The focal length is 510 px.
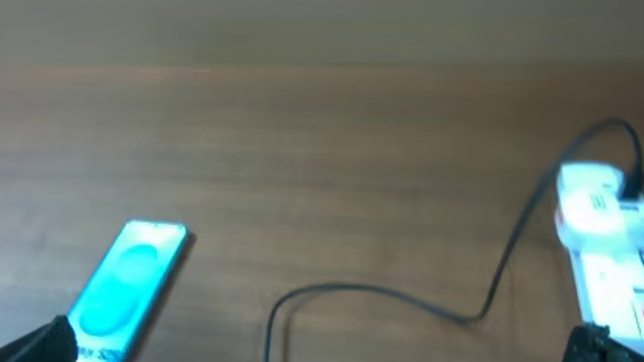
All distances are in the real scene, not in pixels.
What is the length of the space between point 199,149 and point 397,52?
28.4cm

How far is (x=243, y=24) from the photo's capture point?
0.661 m

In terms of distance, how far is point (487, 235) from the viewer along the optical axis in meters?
0.448

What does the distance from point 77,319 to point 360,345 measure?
0.768 feet

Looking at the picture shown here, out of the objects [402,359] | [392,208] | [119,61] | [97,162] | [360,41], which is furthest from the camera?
[119,61]

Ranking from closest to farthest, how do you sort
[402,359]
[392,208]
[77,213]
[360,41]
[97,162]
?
[402,359] < [392,208] < [77,213] < [97,162] < [360,41]

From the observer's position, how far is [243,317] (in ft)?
1.358

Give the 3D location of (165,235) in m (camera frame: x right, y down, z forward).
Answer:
(-0.147, 0.051, 0.475)

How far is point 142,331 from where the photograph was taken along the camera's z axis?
0.414m

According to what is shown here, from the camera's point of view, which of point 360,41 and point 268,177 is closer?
point 268,177

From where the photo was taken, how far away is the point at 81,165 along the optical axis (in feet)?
1.897

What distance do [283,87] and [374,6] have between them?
0.498 ft

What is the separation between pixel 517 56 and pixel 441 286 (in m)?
0.359

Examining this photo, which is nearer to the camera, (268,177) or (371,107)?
(268,177)

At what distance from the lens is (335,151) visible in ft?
1.808

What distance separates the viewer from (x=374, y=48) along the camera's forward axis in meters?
0.657

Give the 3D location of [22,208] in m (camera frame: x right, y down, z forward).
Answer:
(-0.320, 0.030, 0.535)

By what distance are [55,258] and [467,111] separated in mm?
459

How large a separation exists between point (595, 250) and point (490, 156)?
15.8 cm

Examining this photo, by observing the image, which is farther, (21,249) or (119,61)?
(119,61)

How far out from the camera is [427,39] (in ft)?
2.088

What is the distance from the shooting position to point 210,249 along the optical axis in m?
0.469

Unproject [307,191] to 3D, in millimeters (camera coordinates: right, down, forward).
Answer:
(-15, 11, 511)
